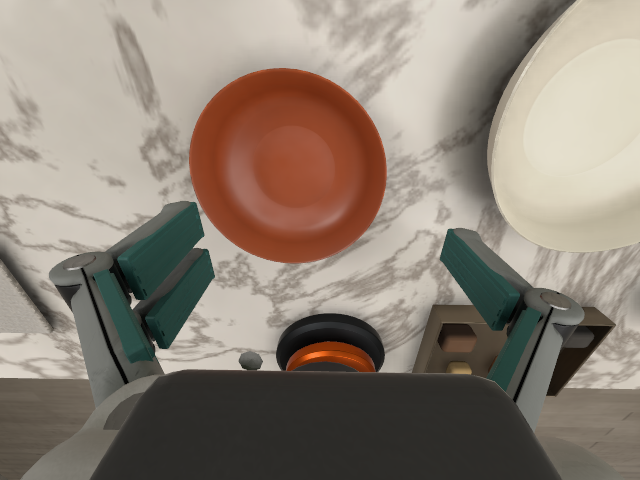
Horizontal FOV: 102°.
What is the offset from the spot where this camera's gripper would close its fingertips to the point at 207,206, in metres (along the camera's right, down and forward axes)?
(-0.114, -0.035, 0.124)

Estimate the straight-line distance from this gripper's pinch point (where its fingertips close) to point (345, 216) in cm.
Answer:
16.3

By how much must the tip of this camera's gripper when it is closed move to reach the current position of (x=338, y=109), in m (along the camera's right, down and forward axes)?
(0.015, -0.120, 0.102)

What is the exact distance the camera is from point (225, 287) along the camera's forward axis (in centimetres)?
37.7

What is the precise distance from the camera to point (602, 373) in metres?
0.47

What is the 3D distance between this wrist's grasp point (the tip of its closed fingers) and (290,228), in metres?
0.18

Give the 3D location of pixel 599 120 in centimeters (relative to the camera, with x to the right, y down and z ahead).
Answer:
(27.2, -11.6, 25.2)

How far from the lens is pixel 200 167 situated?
0.795 ft

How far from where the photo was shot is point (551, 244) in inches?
10.27

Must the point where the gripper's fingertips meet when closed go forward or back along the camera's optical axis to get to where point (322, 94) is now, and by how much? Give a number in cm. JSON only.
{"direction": "forward", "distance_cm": 9.1}

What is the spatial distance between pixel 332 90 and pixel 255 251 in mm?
171

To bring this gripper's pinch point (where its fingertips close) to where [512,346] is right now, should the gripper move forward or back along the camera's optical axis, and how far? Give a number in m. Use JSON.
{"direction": "back", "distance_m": 0.064}

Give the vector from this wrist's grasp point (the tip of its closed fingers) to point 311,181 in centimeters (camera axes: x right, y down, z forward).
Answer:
(-1.2, -6.6, 15.5)

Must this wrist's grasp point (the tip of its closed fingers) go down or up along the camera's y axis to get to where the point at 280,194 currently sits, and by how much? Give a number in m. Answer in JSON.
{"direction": "up", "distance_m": 0.053}

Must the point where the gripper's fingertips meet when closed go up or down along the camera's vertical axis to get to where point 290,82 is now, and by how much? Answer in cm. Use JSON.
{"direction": "up", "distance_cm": 13.1}

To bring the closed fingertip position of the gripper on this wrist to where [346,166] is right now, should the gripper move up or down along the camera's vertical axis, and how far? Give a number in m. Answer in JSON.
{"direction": "up", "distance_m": 0.079}

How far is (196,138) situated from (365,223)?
6.80 inches

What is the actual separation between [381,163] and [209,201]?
170 mm

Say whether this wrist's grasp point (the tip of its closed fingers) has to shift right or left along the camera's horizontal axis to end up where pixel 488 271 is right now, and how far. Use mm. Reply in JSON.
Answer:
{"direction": "right", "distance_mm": 61}

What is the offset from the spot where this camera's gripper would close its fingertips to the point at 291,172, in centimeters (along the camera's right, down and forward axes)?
(-3.3, -7.5, 15.0)
